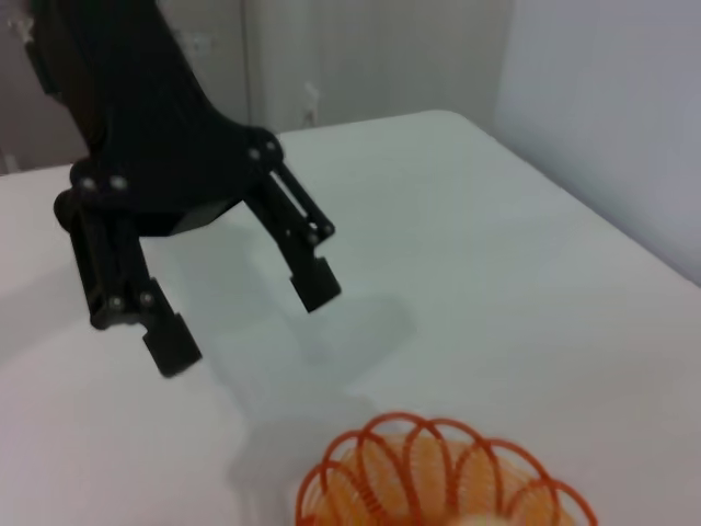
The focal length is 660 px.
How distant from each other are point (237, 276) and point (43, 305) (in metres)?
0.137

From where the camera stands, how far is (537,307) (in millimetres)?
507

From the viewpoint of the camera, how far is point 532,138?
0.711 metres

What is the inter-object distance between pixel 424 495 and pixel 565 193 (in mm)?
407

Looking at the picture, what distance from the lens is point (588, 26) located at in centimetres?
60.6

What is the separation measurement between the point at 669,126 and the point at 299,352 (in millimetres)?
355

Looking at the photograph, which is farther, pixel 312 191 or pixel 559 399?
pixel 312 191

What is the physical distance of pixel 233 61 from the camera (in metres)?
2.027

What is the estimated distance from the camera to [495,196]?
639mm

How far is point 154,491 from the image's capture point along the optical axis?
0.363 metres

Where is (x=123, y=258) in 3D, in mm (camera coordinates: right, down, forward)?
(-79, -2, 226)

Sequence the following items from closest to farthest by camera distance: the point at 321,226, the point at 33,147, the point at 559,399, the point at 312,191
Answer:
the point at 321,226 < the point at 559,399 < the point at 312,191 < the point at 33,147

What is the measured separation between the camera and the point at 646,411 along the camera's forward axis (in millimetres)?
430

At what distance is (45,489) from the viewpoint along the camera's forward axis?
0.361 m

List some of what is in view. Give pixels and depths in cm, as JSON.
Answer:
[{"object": "basket", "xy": [372, 482], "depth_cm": 32.9}]

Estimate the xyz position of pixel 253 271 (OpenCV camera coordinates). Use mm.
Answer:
(-82, 5, 523)

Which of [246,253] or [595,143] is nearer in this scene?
[246,253]

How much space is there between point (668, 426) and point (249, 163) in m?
0.325
